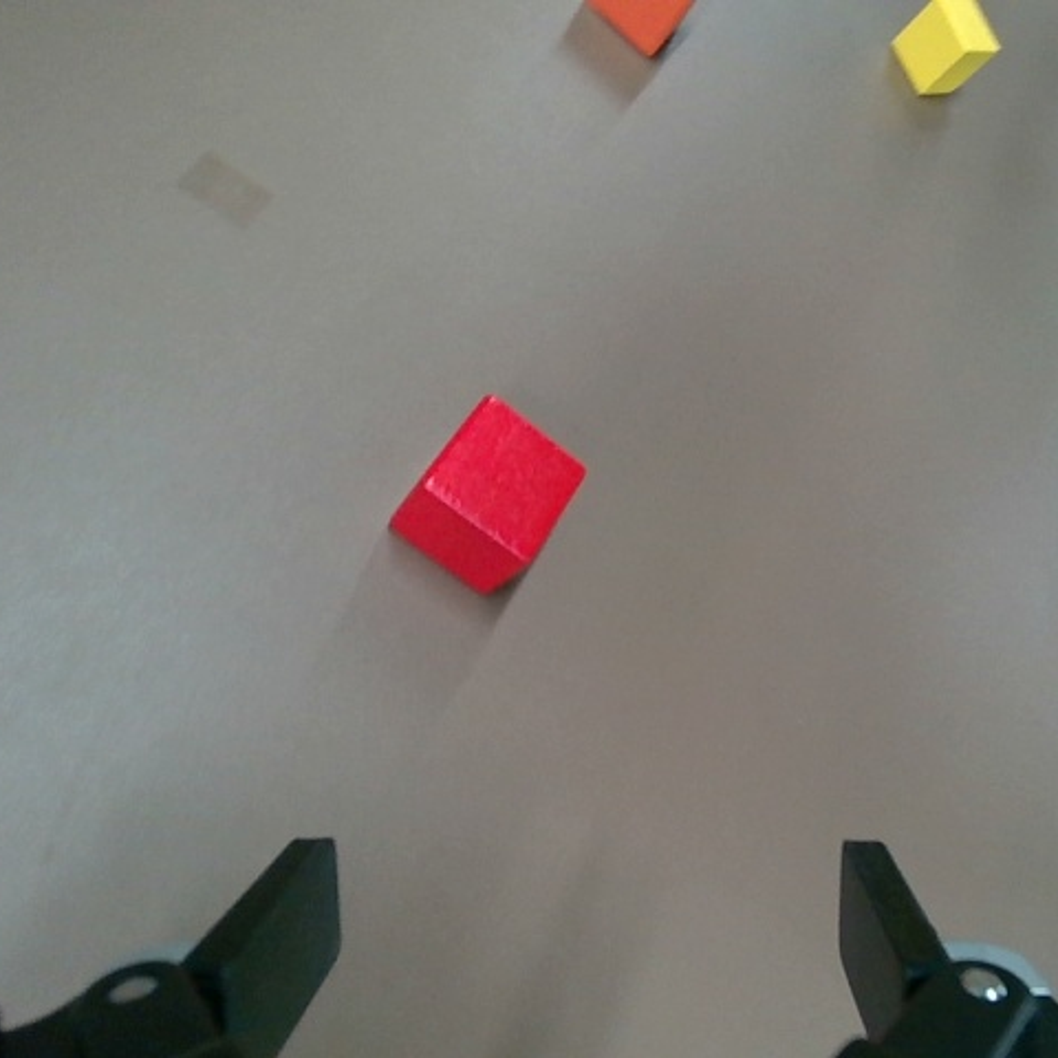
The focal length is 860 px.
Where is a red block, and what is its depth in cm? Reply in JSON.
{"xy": [483, 512], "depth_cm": 31.2}
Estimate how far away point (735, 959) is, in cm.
36.1
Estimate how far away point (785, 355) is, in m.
0.495
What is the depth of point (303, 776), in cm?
29.7
